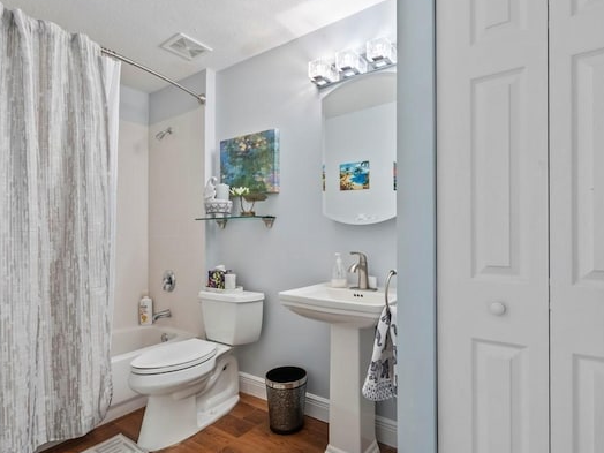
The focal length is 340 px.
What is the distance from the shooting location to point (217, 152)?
2669 mm

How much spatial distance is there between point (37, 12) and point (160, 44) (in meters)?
0.63

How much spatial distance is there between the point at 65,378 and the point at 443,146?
1.99 m

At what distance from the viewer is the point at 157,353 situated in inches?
80.0

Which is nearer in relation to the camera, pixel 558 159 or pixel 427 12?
pixel 558 159

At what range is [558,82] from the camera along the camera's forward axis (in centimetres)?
79

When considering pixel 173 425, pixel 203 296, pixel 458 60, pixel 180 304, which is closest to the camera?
pixel 458 60

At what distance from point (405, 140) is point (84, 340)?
5.90ft

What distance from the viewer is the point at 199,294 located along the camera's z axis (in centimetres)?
237

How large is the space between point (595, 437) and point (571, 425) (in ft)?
0.16

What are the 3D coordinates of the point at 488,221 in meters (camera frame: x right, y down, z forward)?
(0.49, -0.01, 0.87)

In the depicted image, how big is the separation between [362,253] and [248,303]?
844 millimetres

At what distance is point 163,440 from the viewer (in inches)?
72.8

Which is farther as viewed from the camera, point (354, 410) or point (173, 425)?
point (173, 425)

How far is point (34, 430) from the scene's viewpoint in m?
1.65

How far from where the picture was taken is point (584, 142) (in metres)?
0.76

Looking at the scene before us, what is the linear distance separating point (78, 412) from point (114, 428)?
0.38m

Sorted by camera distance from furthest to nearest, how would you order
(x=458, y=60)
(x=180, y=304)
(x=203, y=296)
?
1. (x=180, y=304)
2. (x=203, y=296)
3. (x=458, y=60)

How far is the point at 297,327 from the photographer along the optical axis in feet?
7.10

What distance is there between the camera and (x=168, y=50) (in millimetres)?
2402

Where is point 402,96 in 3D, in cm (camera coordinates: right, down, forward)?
(30, -38, 99)

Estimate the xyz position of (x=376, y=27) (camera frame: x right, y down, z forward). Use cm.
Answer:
(42, -110, 188)
